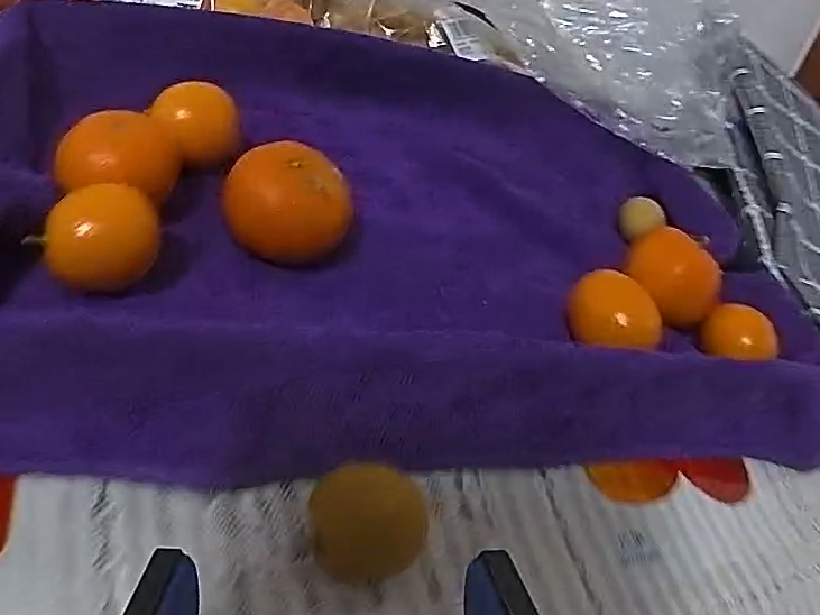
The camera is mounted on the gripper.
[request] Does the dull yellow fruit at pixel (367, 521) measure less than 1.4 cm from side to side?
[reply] No
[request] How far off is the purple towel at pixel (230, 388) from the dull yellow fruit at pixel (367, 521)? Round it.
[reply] 4 cm
